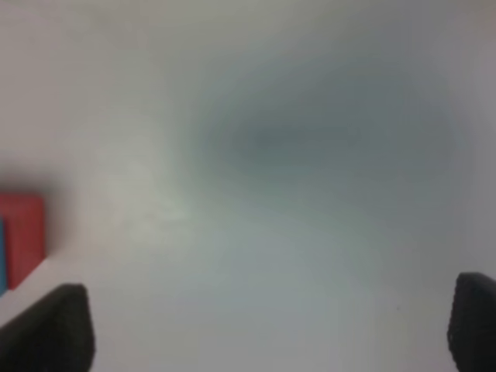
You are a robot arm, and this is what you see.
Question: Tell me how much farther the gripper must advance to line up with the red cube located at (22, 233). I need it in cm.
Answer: 11.5cm.

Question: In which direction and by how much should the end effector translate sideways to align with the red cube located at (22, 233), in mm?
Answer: 113mm left.

